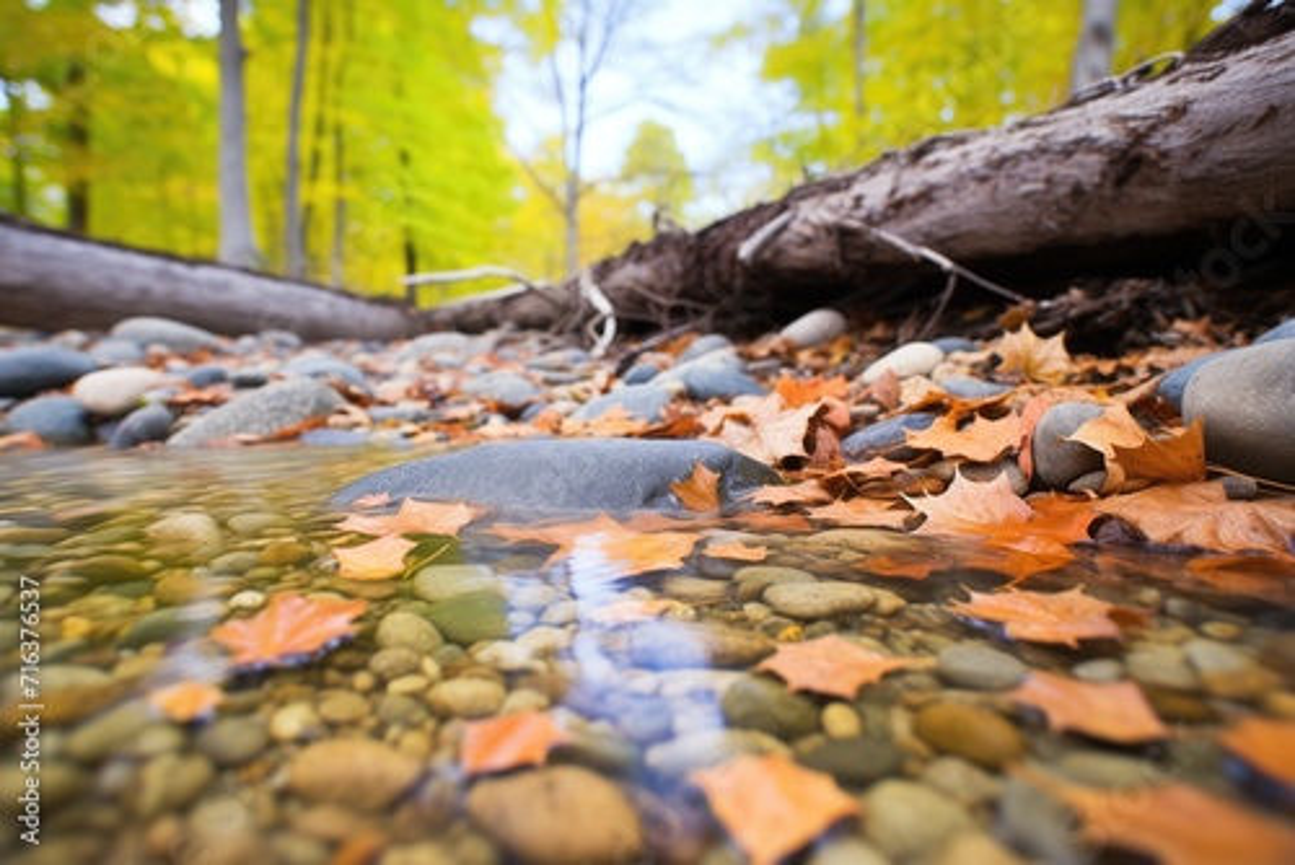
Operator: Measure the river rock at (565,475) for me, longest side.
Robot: 13.9in.
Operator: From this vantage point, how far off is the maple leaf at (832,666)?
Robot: 12.9in.
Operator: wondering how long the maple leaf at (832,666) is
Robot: 2.8in.
